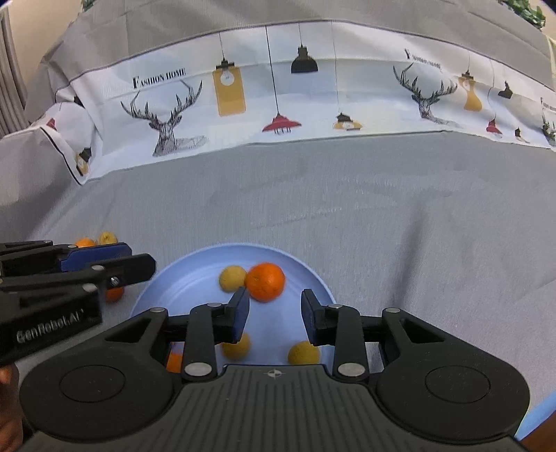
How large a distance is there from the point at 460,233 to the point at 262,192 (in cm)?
28.7

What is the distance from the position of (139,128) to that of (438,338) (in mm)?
640

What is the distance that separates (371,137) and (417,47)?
29.0 cm

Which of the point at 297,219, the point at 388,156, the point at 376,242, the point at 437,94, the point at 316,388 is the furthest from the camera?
the point at 437,94

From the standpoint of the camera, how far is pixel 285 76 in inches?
19.25

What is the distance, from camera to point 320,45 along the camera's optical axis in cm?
44.1

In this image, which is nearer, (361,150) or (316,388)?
(316,388)

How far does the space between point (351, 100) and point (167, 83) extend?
0.42 metres

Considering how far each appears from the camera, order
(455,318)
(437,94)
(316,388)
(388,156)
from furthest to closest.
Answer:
1. (437,94)
2. (388,156)
3. (455,318)
4. (316,388)

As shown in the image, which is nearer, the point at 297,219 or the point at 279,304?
the point at 279,304

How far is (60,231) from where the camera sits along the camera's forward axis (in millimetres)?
352

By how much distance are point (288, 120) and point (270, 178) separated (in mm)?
199

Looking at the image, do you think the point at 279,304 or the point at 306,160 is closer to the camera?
the point at 279,304

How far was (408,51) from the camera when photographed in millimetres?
432

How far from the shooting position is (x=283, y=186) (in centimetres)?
37.8

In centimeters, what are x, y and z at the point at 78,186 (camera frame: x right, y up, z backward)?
(-42.9, 10.4, -45.1)

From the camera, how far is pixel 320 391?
0.164ft

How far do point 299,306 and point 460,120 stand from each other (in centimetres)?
65.3

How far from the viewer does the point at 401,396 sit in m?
0.04

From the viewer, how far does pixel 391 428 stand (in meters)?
0.04

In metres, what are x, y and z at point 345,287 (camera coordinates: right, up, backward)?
(0.073, -0.055, -0.261)

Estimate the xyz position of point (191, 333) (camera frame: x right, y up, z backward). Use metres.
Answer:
(-0.026, -0.032, -0.077)

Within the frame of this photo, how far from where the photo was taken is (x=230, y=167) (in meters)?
0.43
